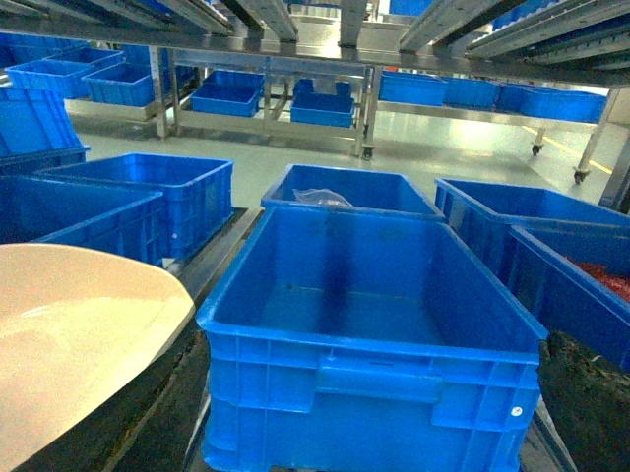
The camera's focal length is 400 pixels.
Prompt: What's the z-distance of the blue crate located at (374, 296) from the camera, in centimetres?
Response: About 76.9 centimeters.

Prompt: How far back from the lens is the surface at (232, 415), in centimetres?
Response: About 36.4 centimeters.

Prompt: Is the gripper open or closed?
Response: It looks open.

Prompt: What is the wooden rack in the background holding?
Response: The rack is metal, and it holds blue bins.

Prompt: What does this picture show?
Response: Many blue plastic bins sit in rows and on metal racks, with a large empty bin in front and a smooth cream-coloured rounded object at the left edge.

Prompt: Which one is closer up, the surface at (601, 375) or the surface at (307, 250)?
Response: The surface at (601, 375).

